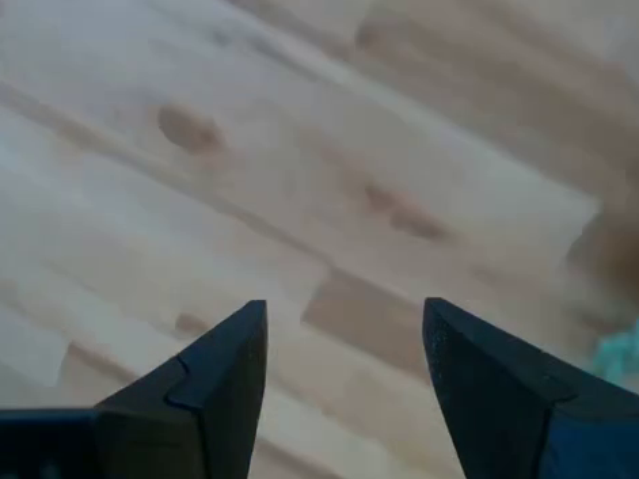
**Question:** The spot at (x=41, y=285) — depth?
A. 6.7 inches B. 10.5 inches C. 4.3 inches
**Answer:** B

**Question:** As seen in the photo, which lies farther from the camera: the spot at (x=105, y=372) or the spot at (x=286, y=227)?
A. the spot at (x=286, y=227) B. the spot at (x=105, y=372)
**Answer:** B

**Question:** in the picture how much farther away the spot at (x=198, y=261) is than the spot at (x=556, y=425)
A. 3.3 inches B. 7.6 inches C. 5.0 inches D. 2.2 inches
**Answer:** B

